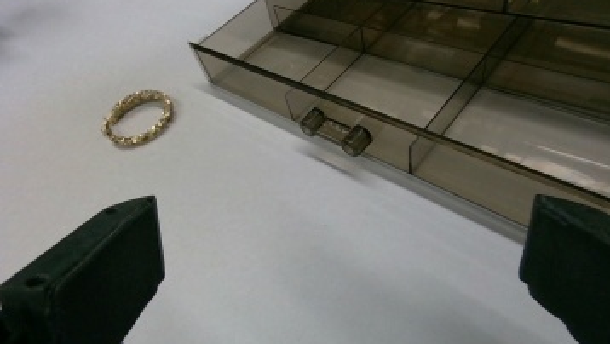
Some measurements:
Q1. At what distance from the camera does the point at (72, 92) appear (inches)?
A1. 11 in

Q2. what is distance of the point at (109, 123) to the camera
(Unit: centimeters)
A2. 24 cm

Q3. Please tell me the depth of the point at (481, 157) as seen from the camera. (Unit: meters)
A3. 0.13 m

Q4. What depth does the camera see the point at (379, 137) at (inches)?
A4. 6 in

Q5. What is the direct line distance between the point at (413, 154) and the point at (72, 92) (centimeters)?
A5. 26 cm

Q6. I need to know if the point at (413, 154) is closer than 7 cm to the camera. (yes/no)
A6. No

